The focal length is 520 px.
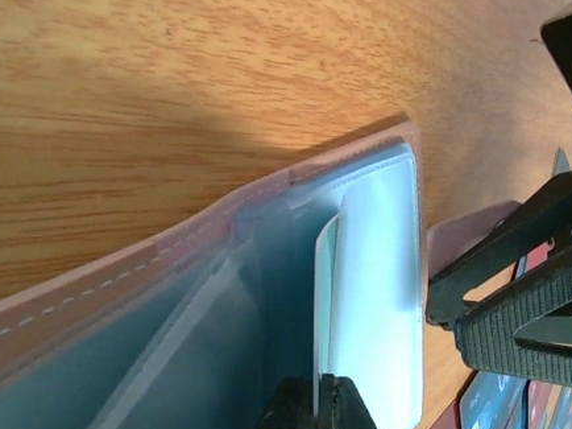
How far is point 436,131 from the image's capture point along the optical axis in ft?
0.57

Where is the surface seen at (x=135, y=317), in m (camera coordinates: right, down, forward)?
(-0.026, 0.018, 0.089)

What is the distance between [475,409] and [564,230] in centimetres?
10.4

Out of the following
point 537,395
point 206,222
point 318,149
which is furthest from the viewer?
point 537,395

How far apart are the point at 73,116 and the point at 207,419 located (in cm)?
6.1

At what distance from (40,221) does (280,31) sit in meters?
0.06

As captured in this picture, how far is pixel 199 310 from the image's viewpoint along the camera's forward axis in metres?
0.10

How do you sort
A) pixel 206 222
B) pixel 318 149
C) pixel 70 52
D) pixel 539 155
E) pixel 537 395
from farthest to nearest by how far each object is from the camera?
pixel 537 395 → pixel 539 155 → pixel 318 149 → pixel 206 222 → pixel 70 52

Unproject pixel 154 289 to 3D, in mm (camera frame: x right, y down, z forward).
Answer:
(-23, 13, 92)

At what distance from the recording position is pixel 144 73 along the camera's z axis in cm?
8.8

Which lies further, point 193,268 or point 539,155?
point 539,155

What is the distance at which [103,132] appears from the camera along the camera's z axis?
8.4 cm

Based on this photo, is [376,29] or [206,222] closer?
[206,222]

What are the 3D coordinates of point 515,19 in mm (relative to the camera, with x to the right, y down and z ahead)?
(99, -84, 217)

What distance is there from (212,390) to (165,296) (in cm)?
2.3

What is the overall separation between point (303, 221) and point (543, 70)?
201 millimetres

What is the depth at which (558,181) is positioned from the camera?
0.622ft

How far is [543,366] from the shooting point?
14.3 cm

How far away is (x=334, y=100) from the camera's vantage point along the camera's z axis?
0.423 ft

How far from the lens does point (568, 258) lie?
0.461 ft

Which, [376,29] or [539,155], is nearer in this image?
[376,29]

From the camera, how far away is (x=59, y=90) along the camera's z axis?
78mm

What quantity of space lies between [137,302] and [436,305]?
0.12 meters
